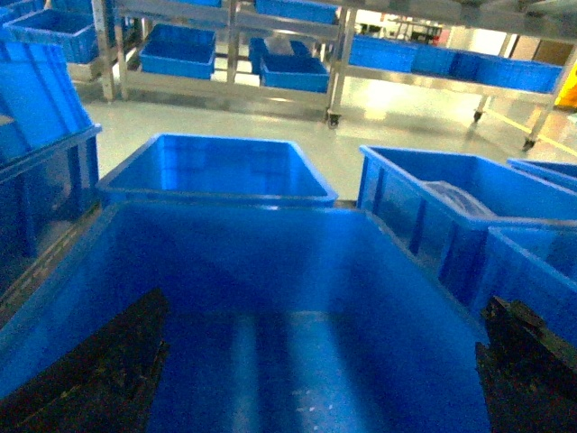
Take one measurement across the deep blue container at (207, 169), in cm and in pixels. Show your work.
Actual size: about 32.3 cm
Edge pixels: (115, 168), (318, 171)
Size in the image = sqrt((318 - 115)^2 + (171 - 168)^2) = 203 px
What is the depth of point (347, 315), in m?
0.504
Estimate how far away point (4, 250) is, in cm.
49.4
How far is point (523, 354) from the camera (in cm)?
8.2
